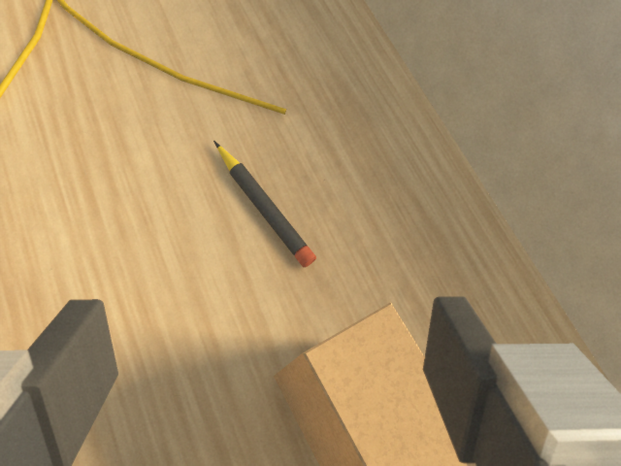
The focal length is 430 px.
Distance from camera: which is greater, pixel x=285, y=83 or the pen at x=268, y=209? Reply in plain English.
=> I think pixel x=285, y=83.
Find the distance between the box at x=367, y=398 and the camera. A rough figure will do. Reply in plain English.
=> It's 152 millimeters away.
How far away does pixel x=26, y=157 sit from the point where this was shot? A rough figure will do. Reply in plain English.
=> Somewhere near 258 millimeters.
